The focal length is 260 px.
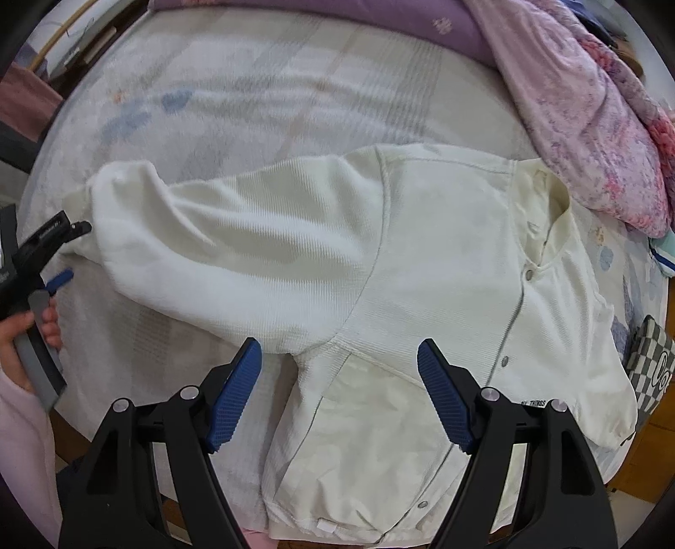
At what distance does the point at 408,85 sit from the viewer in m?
0.320

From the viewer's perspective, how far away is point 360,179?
0.296m

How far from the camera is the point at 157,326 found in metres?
0.284

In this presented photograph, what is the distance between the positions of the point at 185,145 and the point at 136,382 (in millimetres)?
351

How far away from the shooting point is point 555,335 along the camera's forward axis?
0.318 metres

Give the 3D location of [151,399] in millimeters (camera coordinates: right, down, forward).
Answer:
(-271, 164, 284)

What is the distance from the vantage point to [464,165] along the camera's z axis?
0.309 metres

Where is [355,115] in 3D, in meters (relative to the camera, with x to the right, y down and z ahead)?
(0.021, -0.232, 0.307)

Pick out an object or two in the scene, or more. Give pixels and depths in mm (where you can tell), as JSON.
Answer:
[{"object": "cream snap-front jacket", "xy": [443, 270], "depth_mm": 293}, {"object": "purple floral quilt", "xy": [582, 110]}]

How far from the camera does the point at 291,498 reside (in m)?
0.264

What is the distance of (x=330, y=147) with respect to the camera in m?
0.301

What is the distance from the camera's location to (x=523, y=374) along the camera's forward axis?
1.019 ft

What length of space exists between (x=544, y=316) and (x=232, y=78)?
0.618 m

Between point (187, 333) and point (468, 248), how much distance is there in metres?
0.364

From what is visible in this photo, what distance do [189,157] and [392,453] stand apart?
19.13 inches
